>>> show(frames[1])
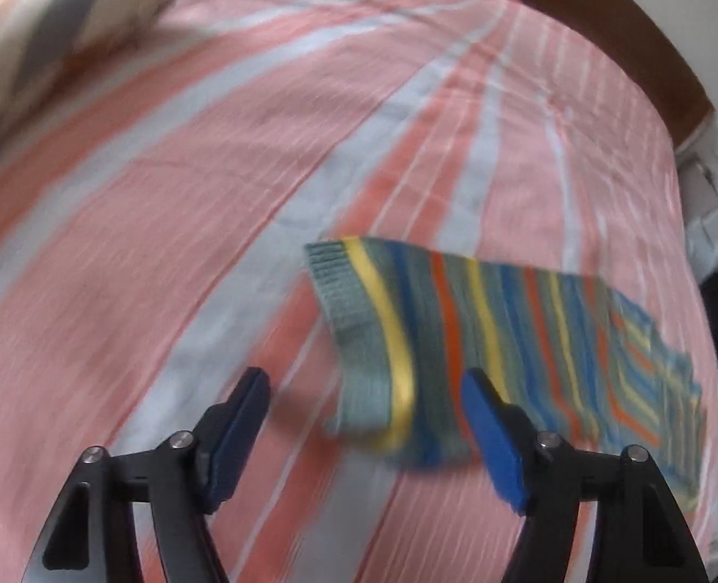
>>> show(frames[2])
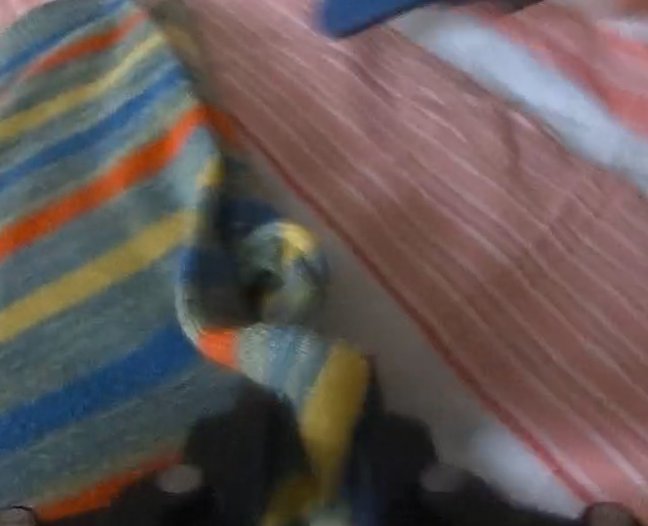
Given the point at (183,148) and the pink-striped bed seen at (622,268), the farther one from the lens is the point at (183,148).
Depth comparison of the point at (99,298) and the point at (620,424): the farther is the point at (99,298).
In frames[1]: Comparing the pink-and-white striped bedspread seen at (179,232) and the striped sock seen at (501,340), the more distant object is the striped sock.
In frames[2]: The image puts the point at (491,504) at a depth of 7 cm.
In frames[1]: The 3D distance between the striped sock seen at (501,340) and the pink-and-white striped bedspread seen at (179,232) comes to 17 cm.
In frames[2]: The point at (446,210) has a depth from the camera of 17 cm.
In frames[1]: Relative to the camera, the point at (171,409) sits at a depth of 10 cm.
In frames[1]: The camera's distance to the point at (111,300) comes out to 11 cm.
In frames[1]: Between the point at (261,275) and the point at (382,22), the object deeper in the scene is the point at (382,22).
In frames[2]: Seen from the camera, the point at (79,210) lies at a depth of 17 cm.
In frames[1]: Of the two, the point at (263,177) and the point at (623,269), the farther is the point at (623,269).
